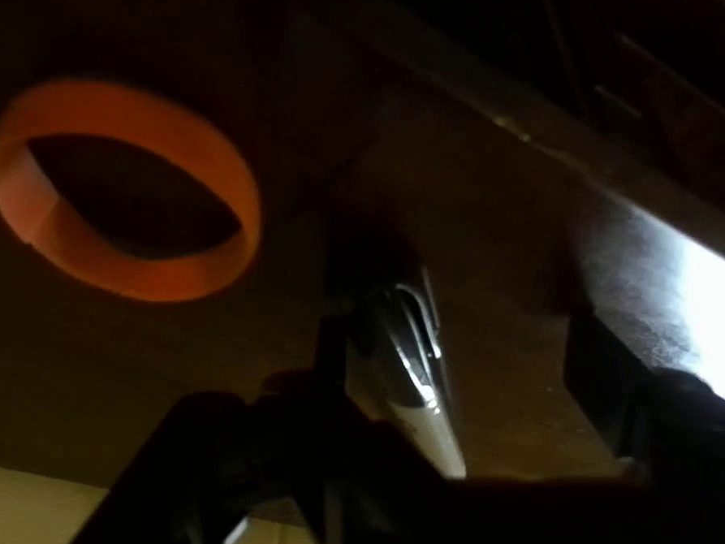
- camera range to point column 403, row 185: 4.9 inches
- range to point column 297, row 155: 4.6 inches
- depth at point column 589, row 448: 9.2 inches
- line length point column 425, row 172 to point column 297, row 155: 1.0 inches
- point column 301, row 195–point column 403, row 185 distance: 0.9 inches
